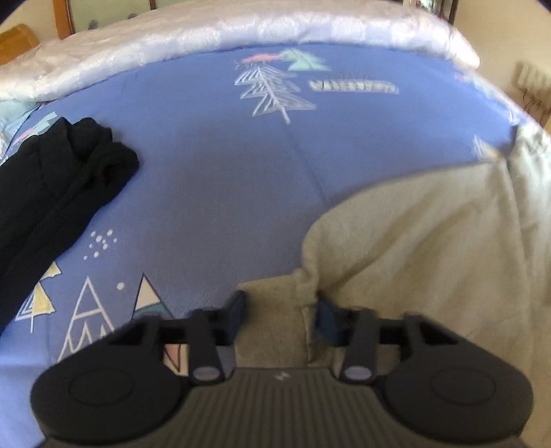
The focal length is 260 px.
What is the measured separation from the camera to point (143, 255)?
0.539ft

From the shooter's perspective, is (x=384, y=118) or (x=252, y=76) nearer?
(x=384, y=118)

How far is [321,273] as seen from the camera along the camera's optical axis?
0.482 ft

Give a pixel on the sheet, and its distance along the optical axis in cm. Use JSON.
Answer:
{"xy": [224, 155], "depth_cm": 22.5}

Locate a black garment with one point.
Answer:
(62, 172)

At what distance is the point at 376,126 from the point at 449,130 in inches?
5.04

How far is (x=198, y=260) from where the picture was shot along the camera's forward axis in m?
0.164

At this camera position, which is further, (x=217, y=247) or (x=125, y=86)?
(x=125, y=86)

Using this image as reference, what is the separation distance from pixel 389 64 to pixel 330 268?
0.517m

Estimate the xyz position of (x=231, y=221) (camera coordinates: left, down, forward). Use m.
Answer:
(0.036, -0.011, 0.182)

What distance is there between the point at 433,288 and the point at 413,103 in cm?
30.9

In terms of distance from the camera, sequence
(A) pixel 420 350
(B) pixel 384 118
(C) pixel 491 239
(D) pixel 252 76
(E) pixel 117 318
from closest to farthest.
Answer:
(A) pixel 420 350 < (E) pixel 117 318 < (C) pixel 491 239 < (B) pixel 384 118 < (D) pixel 252 76

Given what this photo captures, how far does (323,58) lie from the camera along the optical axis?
1.328ft

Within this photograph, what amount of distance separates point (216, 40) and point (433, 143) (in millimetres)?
485

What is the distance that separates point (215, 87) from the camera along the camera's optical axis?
0.317 m

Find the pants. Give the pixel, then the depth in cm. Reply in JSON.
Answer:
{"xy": [413, 224], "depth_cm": 16.2}

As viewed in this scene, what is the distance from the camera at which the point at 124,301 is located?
14.4cm

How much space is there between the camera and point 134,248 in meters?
0.167

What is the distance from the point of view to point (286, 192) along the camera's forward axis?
19.8cm

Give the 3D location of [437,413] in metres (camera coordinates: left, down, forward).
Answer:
(-0.037, 0.041, 0.040)
